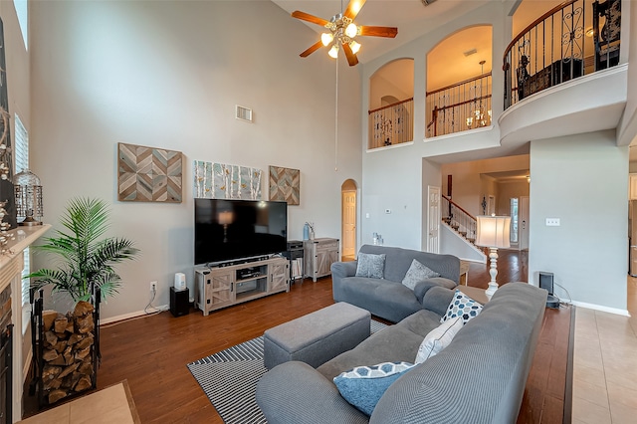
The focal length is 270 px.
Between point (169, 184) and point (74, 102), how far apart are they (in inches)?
52.3

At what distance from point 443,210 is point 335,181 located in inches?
169

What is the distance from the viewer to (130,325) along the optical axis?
10.6 feet

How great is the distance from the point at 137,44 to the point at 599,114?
575cm

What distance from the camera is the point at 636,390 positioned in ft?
7.11

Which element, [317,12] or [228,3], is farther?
[317,12]

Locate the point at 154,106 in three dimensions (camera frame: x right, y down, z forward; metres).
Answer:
(-2.23, -1.43, 3.64)

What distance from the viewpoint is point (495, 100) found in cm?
497

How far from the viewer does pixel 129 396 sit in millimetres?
2068

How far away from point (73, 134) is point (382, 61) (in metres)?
6.34

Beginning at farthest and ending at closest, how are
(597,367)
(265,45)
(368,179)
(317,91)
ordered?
(368,179) → (317,91) → (265,45) → (597,367)

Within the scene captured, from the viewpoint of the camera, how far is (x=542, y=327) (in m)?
3.31

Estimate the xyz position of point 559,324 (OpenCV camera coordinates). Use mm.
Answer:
(3062, 1433, 3381)

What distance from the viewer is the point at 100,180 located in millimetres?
3264

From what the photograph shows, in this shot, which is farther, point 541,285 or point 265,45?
point 265,45

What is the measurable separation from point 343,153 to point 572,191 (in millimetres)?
4196

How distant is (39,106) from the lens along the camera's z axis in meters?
2.88

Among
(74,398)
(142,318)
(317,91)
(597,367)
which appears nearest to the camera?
(74,398)

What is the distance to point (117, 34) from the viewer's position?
334cm

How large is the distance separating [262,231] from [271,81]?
9.28ft

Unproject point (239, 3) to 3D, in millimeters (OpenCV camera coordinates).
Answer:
(-1322, -3485, 4453)

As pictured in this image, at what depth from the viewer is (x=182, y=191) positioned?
389cm

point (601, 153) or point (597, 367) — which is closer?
point (597, 367)
